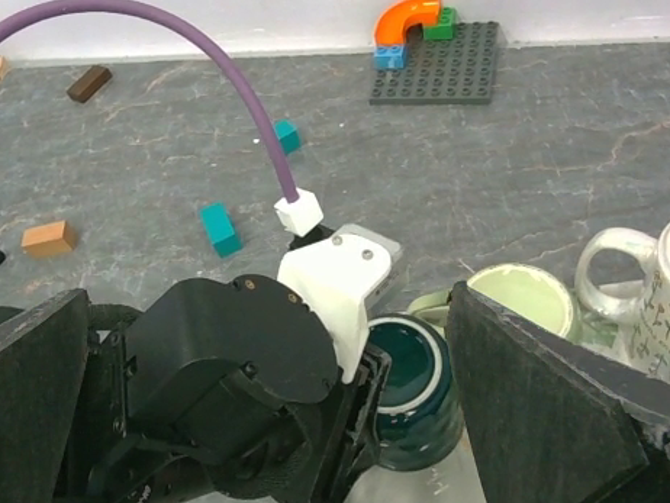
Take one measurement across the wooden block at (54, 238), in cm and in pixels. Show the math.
Actual size ≈ 5.8 cm
Edges: (21, 246), (74, 234)
Size in pixels = √((74 - 21)² + (246 - 234)²) = 54 px
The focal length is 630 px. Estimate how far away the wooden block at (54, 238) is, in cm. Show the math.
Depth = focal length × actual size / size in pixels = 630 × 5.8 / 54 = 67.7 cm
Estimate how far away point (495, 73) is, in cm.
67.6
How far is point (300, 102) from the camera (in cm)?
73.4
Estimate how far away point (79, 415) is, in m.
0.23
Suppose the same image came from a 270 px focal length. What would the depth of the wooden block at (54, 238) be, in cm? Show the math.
Depth = focal length × actual size / size in pixels = 270 × 5.8 / 54 = 29.0 cm
